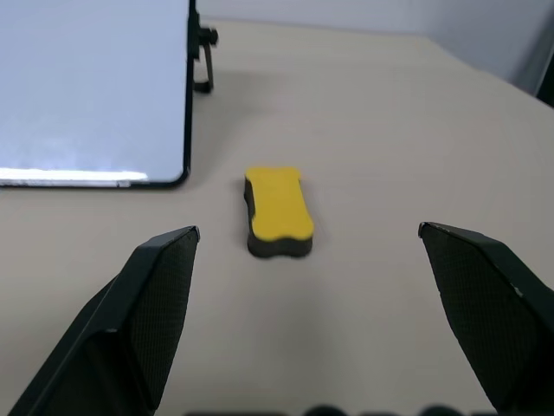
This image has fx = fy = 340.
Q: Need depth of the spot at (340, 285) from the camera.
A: About 7.8 in.
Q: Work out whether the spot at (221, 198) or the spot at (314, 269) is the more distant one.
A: The spot at (221, 198).
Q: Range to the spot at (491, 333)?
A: About 2.8 in.
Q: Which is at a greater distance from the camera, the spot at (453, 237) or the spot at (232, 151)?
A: The spot at (232, 151).
